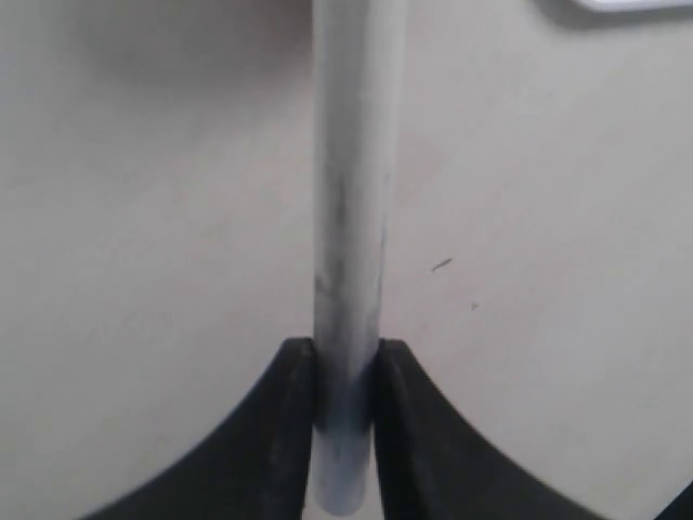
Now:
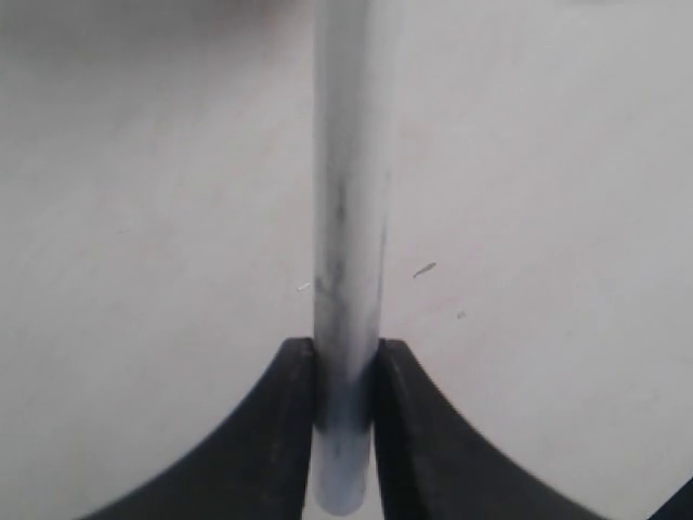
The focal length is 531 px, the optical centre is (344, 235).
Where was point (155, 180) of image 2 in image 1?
[216, 180]
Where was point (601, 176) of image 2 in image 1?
[596, 188]
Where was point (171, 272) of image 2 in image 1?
[224, 258]
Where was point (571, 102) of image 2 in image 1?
[567, 124]
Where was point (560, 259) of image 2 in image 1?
[561, 261]
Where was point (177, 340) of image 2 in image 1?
[225, 318]
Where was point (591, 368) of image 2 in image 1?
[594, 364]
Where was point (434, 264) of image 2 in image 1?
[450, 260]
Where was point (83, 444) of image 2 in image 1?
[141, 407]
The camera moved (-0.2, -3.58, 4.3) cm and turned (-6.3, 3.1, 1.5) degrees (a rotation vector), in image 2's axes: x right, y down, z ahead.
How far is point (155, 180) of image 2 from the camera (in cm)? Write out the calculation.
Same point in image 1: (216, 180)
Lens distortion: small
Without the rotation = (216, 180) rotated by (6.3, -3.1, -1.5) degrees = (180, 123)
Parallax in y = 123 - 180 = -57 px
Pixels from centre = 123 - 235 = -112 px
Depth = (focal length * move down - pixels from centre * move ahead) / parallax = (531 * (-3.58) - (-112) * 4.3) / (-57) = (-1900.98 - (-481.6)) / (-57) = -1419.38 / (-57) = 24.9 cm
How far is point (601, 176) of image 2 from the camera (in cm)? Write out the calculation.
Same point in image 1: (596, 188)
Lens distortion: small
Without the rotation = (596, 188) rotated by (6.3, -3.1, -1.5) degrees = (563, 124)
Parallax in y = 124 - 176 = -52 px
Pixels from centre = 124 - 235 = -111 px
Depth = (focal length * move down - pixels from centre * move ahead) / parallax = (531 * (-3.58) - (-111) * 4.3) / (-52) = (-1900.98 - (-477.3)) / (-52) = -1423.68 / (-52) = 27.4 cm
